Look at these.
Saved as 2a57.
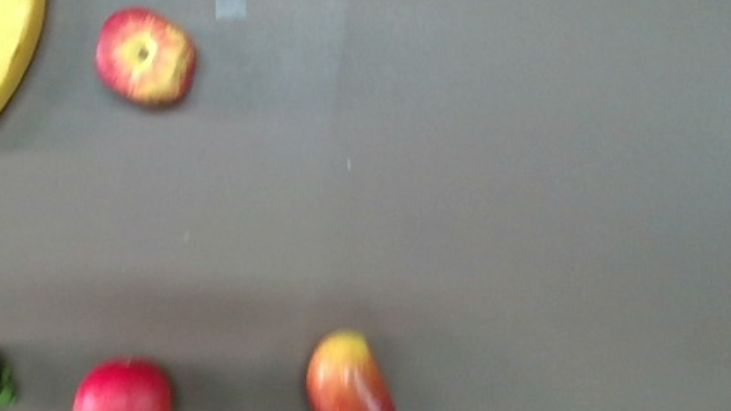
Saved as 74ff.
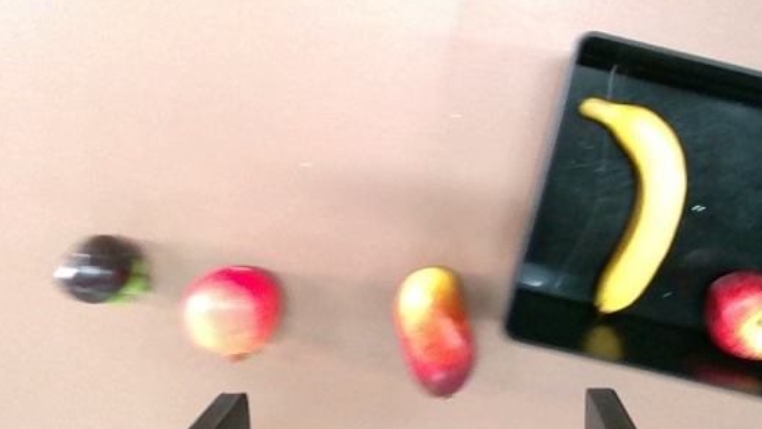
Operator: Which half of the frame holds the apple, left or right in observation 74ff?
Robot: right
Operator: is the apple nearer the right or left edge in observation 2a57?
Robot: left
